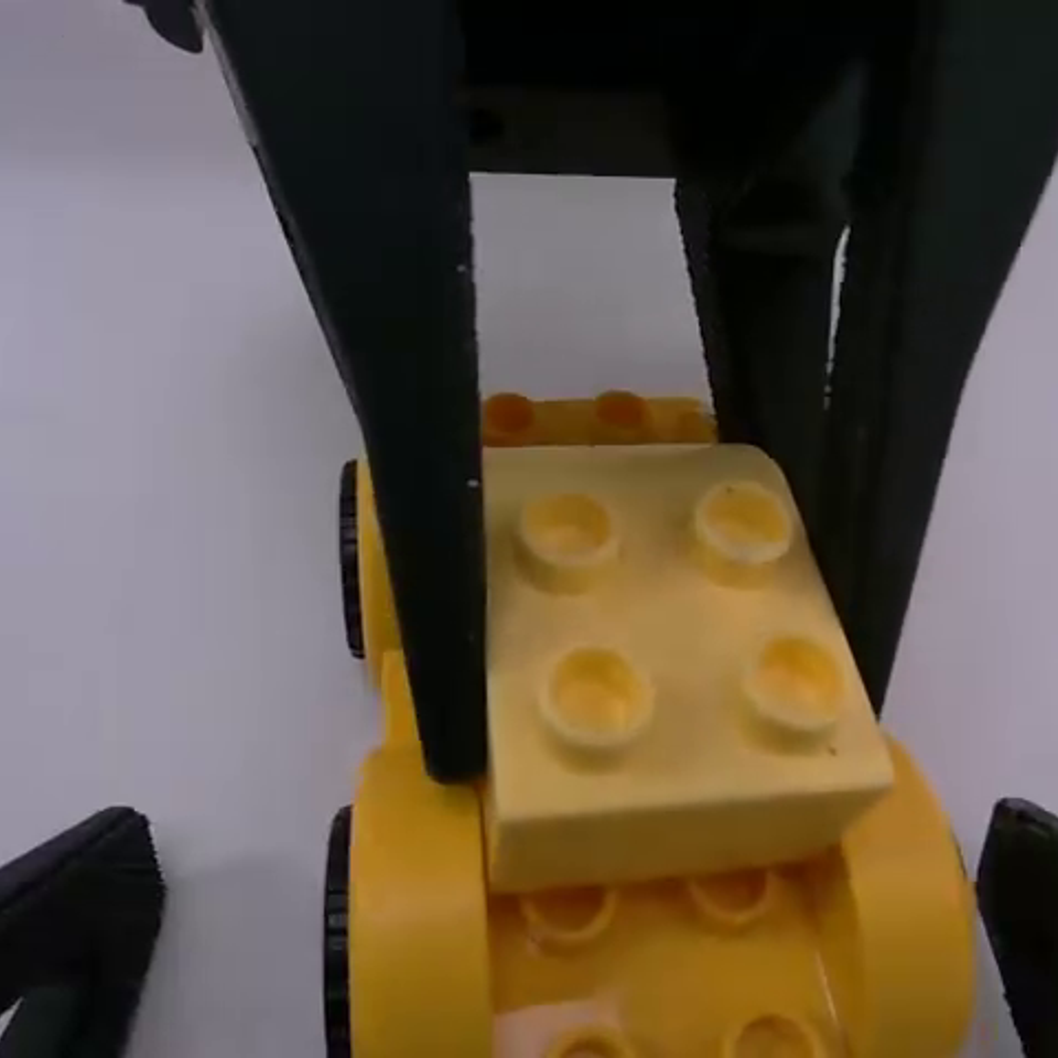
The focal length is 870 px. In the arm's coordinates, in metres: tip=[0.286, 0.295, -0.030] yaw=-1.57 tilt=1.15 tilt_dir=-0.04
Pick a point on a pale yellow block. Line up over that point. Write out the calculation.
Pale yellow block: at (679, 640)
Where the gripper would land: (566, 856)
Gap right in the image ≈ 0.007 m
Gap up in the image ≈ 0.009 m
Image right, in the arm's axes = (cos(yaw), sin(yaw)) = (cos(-1.57), sin(-1.57)) = (0.001, -1.000)
Image up, in the arm's axes = (-sin(yaw), cos(yaw)) = (1.000, 0.001)
Move = gap right * image right + gap up * image up = 0.007 * (0.001, -1.000) + 0.009 * (1.000, 0.001) = (0.009, -0.007) m
New position = tip + move = (0.286, 0.295) + (0.009, -0.007) = (0.295, 0.288) m
Length of the move = sqrt(0.009^2 + (-0.007)^2) = 0.011 m
Lined up already (within 0.02 m)? 0.011 < 0.02, so yes
